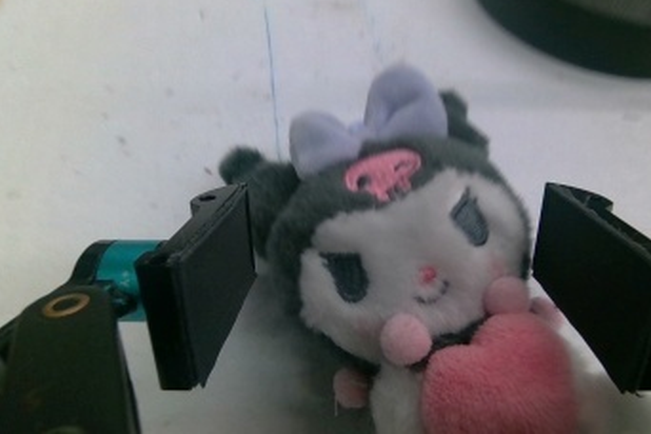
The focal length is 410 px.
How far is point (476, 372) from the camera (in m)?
0.074
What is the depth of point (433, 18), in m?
0.230
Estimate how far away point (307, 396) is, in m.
0.118
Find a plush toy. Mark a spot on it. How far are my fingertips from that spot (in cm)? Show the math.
Where the fingertips would meet: at (393, 233), depth ≈ 11.4 cm
Plush toy: at (389, 221), depth ≈ 9.7 cm
Forward = object depth − fingertip depth = 9.7 − 11.4 = -1.7 cm
Right of the fingertips ≈ -0.2 cm
Down from the fingertips ≈ -0.4 cm
Total distance = √(forward² + right² + down²) = √((-1.7)² + (-0.2)² + (-0.4)²) = 1.8 cm
